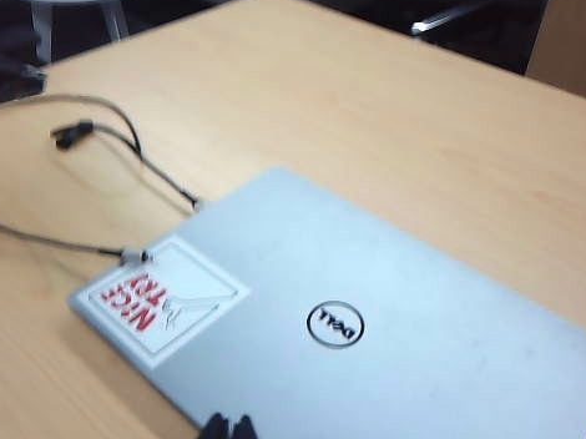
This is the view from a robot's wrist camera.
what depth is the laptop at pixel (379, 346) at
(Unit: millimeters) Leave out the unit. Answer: 384
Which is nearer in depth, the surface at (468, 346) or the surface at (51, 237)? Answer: surface at (468, 346)
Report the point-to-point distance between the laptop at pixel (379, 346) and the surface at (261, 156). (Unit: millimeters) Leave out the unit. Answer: 268
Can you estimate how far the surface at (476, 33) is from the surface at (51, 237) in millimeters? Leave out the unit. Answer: 1832
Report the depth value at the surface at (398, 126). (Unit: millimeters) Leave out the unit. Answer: 635
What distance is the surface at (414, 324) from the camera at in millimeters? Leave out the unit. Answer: 399
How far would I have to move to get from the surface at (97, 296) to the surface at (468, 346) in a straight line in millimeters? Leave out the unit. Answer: 263
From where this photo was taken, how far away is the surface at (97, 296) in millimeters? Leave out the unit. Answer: 411
